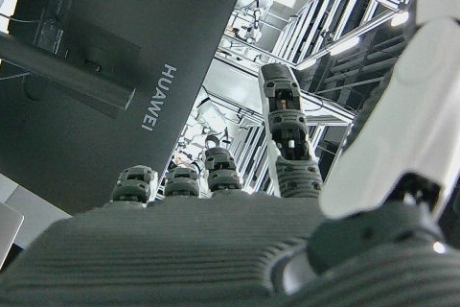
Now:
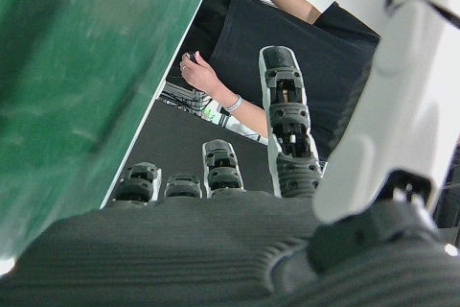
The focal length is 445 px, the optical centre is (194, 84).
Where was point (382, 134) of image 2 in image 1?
moved
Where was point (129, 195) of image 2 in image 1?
on the gripper
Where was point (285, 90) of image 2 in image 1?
moved
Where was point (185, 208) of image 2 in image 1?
on the gripper
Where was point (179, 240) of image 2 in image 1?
on the gripper
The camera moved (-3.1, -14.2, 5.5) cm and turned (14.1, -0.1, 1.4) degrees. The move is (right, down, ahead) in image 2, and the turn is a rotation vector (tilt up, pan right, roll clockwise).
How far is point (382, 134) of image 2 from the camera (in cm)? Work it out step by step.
Same point in image 1: it moved, so can't triangulate
Depth by eye ≈ 7.4 cm
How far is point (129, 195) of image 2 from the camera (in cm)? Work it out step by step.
Same point in image 1: it moves with the camera, so can't triangulate
Depth by eye ≈ 19.1 cm
